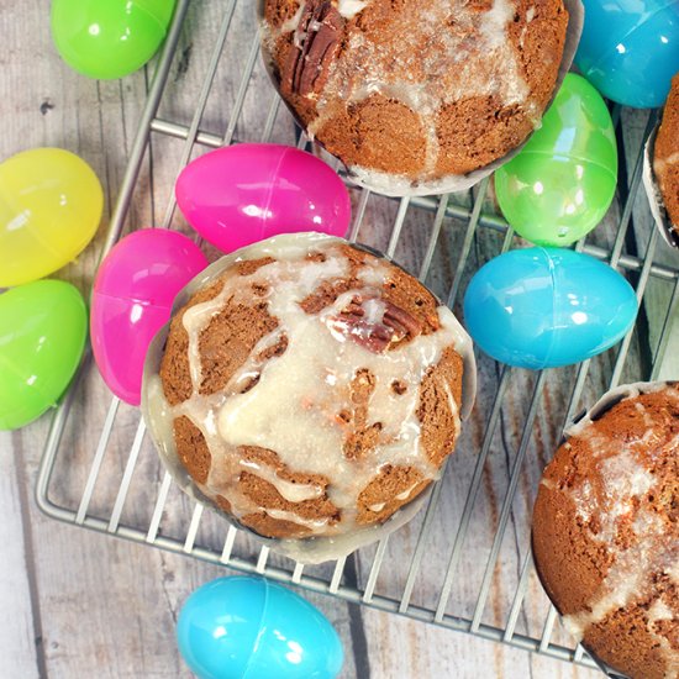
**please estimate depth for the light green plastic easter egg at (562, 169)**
Close to 0.445 m.

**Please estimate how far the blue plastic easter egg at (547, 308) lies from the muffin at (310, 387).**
Roughly 0.089 m.

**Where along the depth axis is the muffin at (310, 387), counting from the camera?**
It's 0.405 m away.

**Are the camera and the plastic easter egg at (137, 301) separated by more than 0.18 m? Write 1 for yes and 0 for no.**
1

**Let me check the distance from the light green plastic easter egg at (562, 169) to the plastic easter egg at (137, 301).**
Just about 0.152 m.

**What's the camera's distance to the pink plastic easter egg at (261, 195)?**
0.448 m, roughly.

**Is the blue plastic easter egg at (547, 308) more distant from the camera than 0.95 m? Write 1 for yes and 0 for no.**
0

